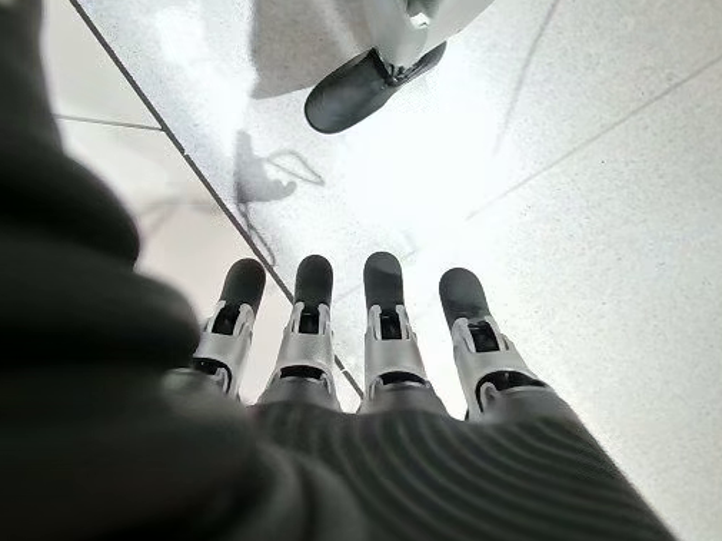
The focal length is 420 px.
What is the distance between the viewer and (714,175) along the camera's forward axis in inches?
22.39

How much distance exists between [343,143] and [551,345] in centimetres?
39.6

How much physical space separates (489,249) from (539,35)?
257 mm

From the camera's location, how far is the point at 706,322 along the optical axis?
2.025 ft

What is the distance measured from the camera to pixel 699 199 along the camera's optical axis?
0.576 m

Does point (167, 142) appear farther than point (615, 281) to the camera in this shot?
No

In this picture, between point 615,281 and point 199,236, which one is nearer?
point 199,236

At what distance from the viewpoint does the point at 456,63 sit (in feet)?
1.740

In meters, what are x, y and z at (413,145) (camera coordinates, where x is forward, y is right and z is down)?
(0.550, 0.065, -0.158)

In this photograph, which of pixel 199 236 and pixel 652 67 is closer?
pixel 199 236

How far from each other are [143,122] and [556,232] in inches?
20.12

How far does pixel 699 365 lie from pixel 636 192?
0.262 metres

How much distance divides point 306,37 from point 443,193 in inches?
10.05

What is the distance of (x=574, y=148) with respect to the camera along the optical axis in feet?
1.832

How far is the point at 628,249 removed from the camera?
1.944ft

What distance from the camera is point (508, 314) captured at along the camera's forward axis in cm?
61.0

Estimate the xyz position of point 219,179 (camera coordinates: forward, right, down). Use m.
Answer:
(0.548, -0.188, -0.121)

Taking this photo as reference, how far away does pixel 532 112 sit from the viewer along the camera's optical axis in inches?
21.53

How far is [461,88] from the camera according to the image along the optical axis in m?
0.536

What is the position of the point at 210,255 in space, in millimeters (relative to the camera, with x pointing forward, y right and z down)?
(397, -145, -15)

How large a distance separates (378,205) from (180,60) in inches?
12.07
